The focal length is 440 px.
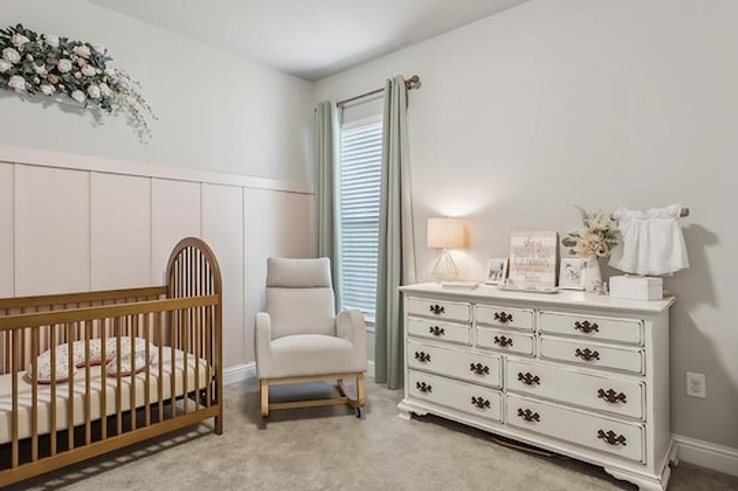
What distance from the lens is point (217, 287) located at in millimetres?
2571

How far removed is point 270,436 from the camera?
248 centimetres

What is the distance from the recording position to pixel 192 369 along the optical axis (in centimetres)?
247

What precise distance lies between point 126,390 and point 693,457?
2.91 m

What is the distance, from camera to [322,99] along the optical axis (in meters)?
4.10

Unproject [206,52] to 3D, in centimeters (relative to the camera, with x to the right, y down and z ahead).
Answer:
(-127, -150, 335)

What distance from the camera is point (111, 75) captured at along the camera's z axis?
2.77 metres

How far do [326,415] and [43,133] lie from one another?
246cm

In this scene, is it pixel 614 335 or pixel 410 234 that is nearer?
pixel 614 335

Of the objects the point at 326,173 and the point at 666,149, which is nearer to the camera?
the point at 666,149

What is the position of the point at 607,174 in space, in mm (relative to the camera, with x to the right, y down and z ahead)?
(1357, -405, 2578)

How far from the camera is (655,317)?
1985 mm

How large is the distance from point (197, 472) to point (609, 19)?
10.8 ft

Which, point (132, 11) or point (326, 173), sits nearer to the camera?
point (132, 11)

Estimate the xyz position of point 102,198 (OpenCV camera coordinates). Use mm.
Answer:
(-1737, -301, 2752)

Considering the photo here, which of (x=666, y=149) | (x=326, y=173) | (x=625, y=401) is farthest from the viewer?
(x=326, y=173)

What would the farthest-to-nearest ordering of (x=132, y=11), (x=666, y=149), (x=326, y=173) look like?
(x=326, y=173) → (x=132, y=11) → (x=666, y=149)

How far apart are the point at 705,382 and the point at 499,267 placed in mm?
1195

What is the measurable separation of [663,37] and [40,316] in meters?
3.37

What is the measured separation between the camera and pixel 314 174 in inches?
163

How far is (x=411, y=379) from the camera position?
2797mm

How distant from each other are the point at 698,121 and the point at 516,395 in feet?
5.52

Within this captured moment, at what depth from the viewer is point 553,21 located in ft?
9.10
